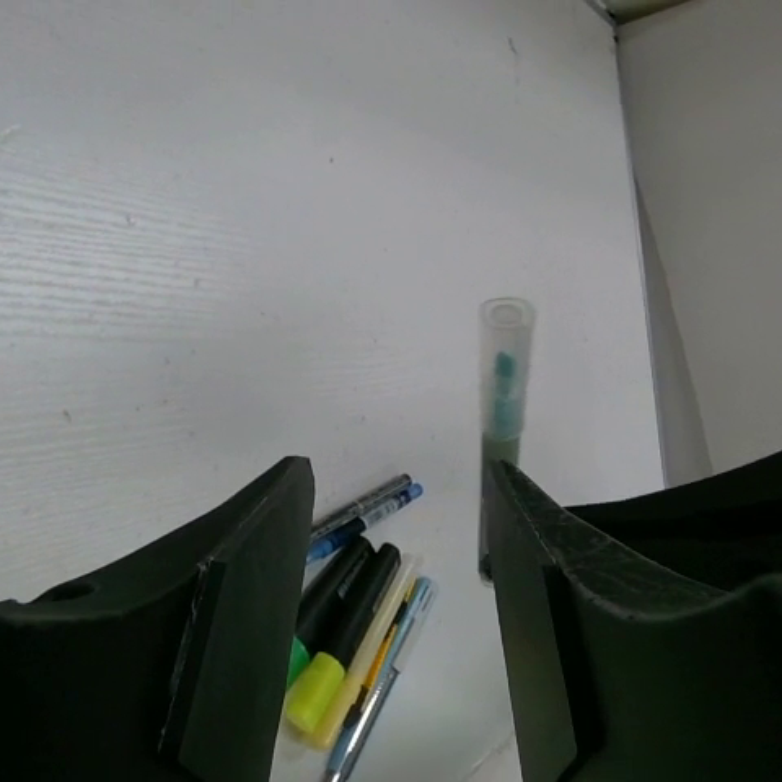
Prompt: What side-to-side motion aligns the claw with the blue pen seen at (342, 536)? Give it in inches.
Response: Close to 1.5 in to the left.

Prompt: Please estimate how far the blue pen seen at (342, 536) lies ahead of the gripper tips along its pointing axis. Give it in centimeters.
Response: Estimated 8.7 cm.

